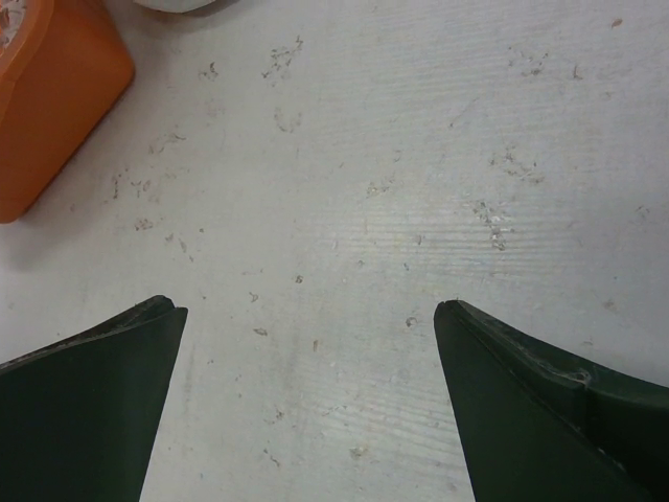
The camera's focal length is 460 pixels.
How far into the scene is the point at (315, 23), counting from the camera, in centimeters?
It's 31.4 centimeters away.

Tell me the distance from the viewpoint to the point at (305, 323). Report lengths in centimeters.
Approximately 28.7 centimeters.

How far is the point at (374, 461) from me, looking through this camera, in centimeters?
That's 25.7 centimeters.

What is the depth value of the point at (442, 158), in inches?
Its depth is about 10.3 inches.

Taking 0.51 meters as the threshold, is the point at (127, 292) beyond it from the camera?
No.

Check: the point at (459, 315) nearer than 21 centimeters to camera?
Yes.

